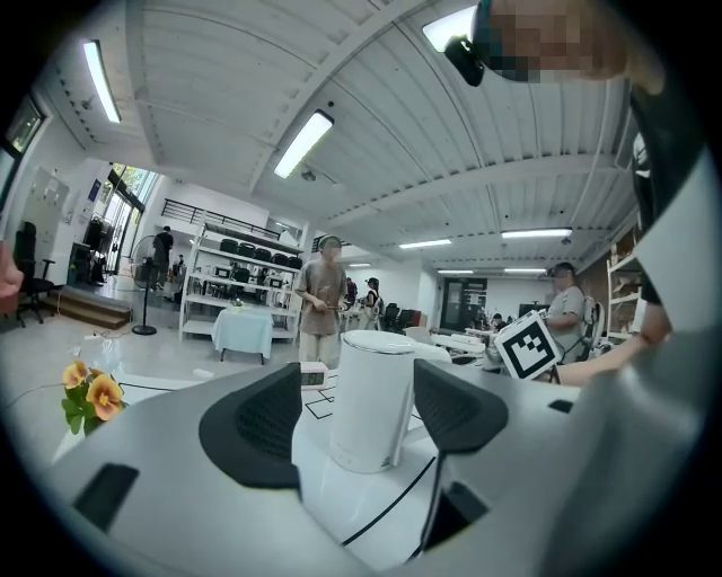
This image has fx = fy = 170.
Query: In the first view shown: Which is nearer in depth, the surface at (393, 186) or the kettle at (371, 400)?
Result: the kettle at (371, 400)
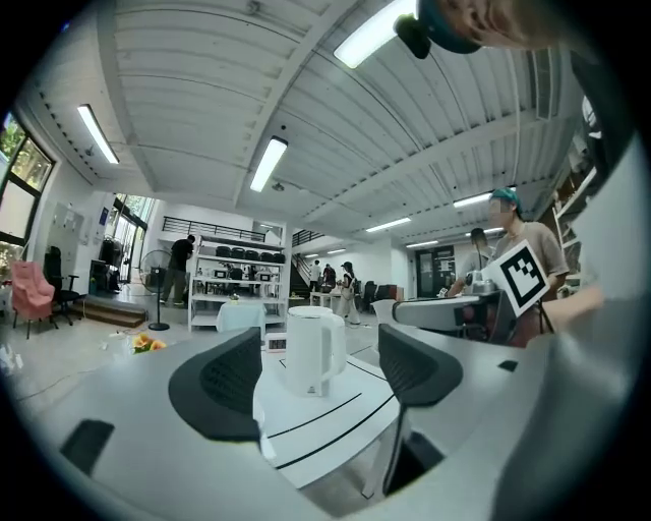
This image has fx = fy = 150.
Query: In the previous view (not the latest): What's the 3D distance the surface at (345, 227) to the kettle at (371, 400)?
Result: Roughly 4.24 m in a straight line.
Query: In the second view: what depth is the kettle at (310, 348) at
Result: It's roughly 0.35 m from the lens.
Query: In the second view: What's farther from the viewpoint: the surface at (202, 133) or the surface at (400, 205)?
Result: Looks like the surface at (400, 205).
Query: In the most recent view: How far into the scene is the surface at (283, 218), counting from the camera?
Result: 3.86 m, roughly.
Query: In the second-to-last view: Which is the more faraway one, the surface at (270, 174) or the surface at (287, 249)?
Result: I think the surface at (287, 249).
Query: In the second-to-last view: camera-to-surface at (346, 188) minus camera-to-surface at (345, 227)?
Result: Estimated -1.52 m.
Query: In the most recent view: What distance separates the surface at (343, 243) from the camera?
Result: 5.04 m or so.
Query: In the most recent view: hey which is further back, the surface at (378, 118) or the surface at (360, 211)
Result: The surface at (360, 211) sits farther back.
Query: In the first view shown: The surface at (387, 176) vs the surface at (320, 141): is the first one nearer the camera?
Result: No
